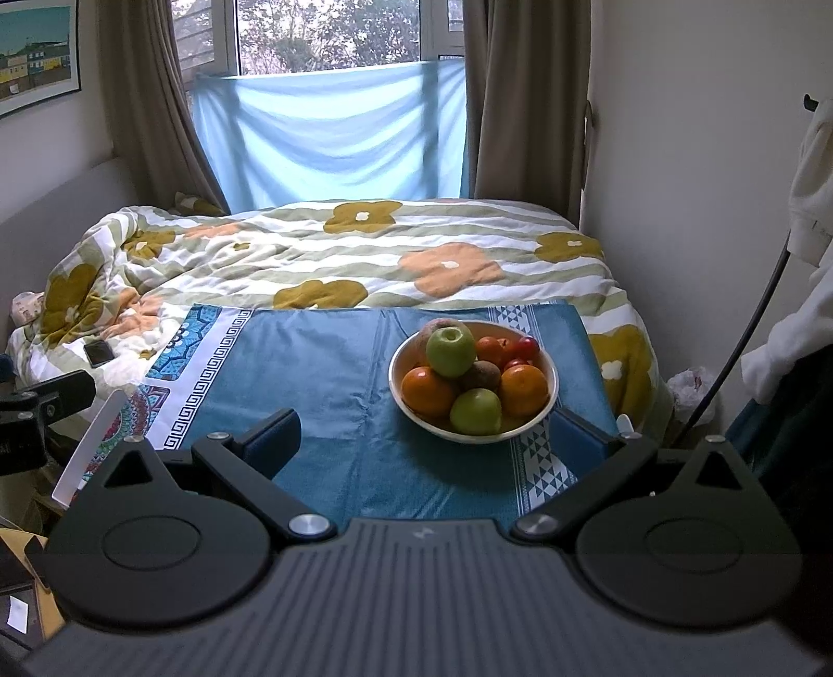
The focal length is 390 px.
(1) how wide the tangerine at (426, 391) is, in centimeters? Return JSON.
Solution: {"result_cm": 6.2}
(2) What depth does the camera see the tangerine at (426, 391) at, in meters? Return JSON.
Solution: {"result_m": 0.410}
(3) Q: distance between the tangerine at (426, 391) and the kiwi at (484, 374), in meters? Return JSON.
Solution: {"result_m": 0.066}
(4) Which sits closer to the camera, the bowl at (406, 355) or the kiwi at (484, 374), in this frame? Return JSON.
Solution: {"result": "kiwi"}
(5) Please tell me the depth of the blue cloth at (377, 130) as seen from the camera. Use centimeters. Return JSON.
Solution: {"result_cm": 162.1}
